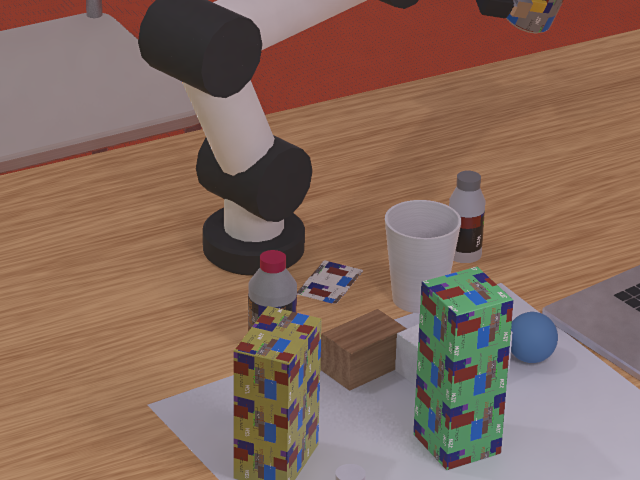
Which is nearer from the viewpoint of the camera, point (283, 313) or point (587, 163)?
point (283, 313)

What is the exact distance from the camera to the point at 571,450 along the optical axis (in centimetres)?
236.0

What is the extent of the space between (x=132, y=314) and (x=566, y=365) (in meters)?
0.52

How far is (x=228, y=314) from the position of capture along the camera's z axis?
2.58m

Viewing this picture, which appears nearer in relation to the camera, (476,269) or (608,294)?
(476,269)

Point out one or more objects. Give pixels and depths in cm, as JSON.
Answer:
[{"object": "cup", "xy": [419, 247], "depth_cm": 252.5}, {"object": "block", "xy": [360, 349], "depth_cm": 242.8}]

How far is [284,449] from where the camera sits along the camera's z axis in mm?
2257

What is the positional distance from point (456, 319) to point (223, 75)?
43.5 cm

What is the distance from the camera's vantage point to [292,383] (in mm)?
2223

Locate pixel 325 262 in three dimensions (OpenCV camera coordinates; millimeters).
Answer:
(7, 28, 2681)

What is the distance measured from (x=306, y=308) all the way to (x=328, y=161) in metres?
0.36

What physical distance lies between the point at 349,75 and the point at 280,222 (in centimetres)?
192.3

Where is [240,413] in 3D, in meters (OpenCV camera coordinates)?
(-0.084, 0.183, 2.255)

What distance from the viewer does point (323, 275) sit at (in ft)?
8.71

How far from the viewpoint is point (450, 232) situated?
99.67 inches

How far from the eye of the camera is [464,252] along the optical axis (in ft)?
8.79

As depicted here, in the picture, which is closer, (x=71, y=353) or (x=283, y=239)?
(x=71, y=353)

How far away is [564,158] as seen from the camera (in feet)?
9.59
